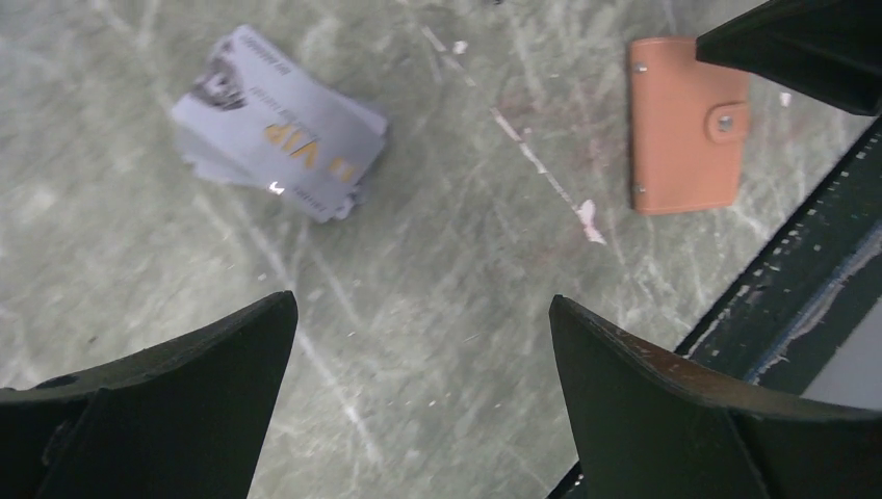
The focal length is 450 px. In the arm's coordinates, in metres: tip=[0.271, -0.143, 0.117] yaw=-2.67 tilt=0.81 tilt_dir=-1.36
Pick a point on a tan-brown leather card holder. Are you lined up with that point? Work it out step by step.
Tan-brown leather card holder: at (690, 109)
Where the gripper would land, going straight down: (377, 262)
Error right in the image ≈ 0.190 m
Error up in the image ≈ 0.094 m
Image right, in the arm's axes = (cos(yaw), sin(yaw)) = (cos(-2.67), sin(-2.67)) = (-0.891, -0.454)
Image up, in the arm's axes = (-sin(yaw), cos(yaw)) = (0.454, -0.891)
Move = error right · image right + error up · image up = 0.190 · (-0.891, -0.454) + 0.094 · (0.454, -0.891) = (-0.127, -0.170) m
Goal = tip + move = (0.271, -0.143) + (-0.127, -0.170) = (0.144, -0.313) m
Distance to move = √((-0.127)² + (-0.170)²) = 0.212 m
Lined up (within 0.02 m)? 0.212 ≥ 0.02, so no
